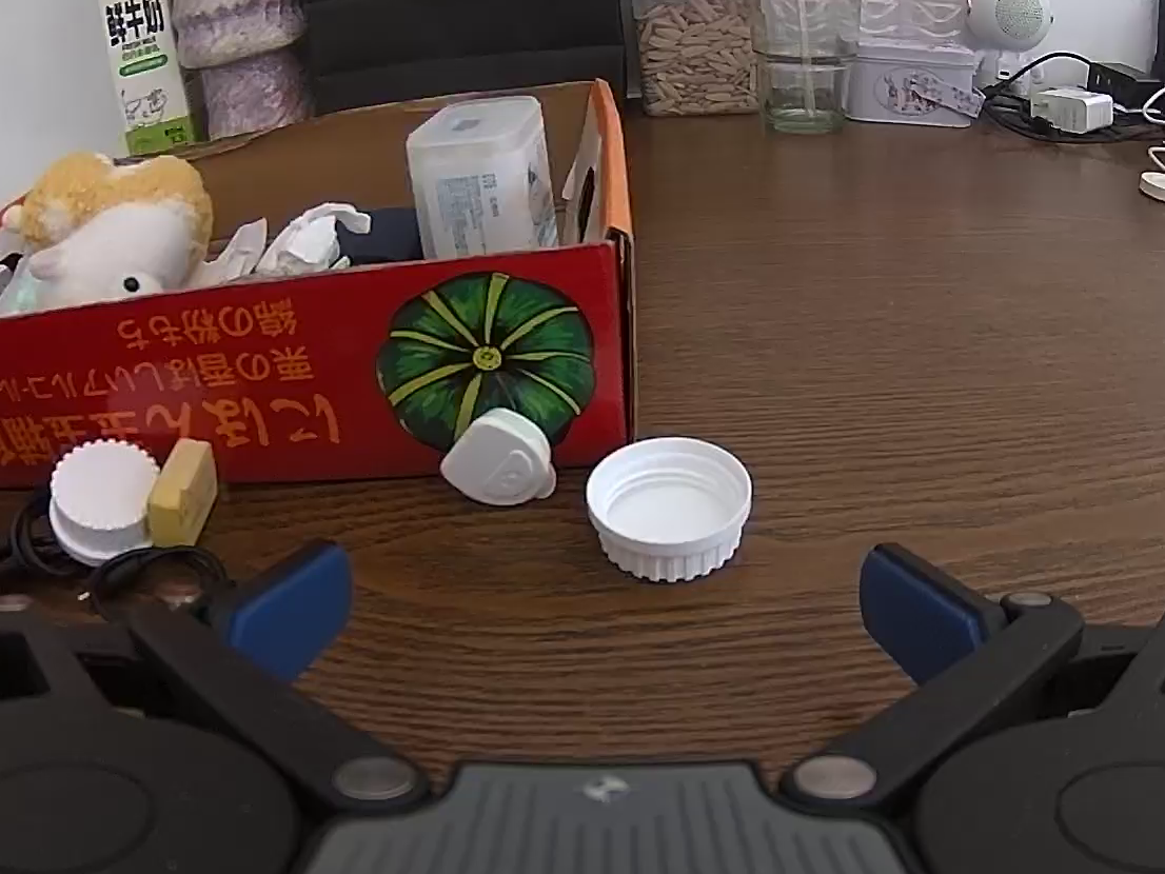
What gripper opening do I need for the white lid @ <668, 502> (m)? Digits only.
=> 0.039
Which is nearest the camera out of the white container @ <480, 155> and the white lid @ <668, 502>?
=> white lid
